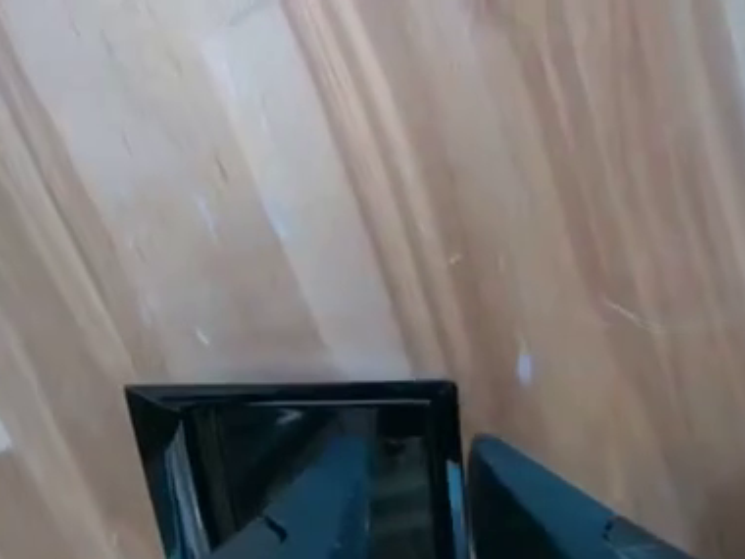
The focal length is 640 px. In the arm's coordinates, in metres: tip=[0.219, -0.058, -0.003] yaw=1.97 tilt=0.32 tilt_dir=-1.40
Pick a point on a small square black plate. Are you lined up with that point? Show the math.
Small square black plate: at (230, 438)
Going straight down, the gripper lands at: (434, 444)
Offset right in the picture: about -0.041 m
Offset up in the picture: about -0.004 m
Picture right, in the arm's axes = (cos(yaw), sin(yaw)) = (cos(1.97), sin(1.97)) = (-0.389, 0.921)
Picture up, in the arm's axes = (-sin(yaw), cos(yaw)) = (-0.921, -0.389)
Move = offset right * picture right + offset up * picture up = -0.041 * (-0.389, 0.921) + (-0.004) * (-0.921, -0.389) = (0.020, -0.036) m
Goal = tip + move = (0.219, -0.058) + (0.020, -0.036) = (0.239, -0.094) m
Length of the move = sqrt(0.020^2 + (-0.036)^2) = 0.041 m
Lined up (within 0.02 m)? 0.041 >= 0.02, so no
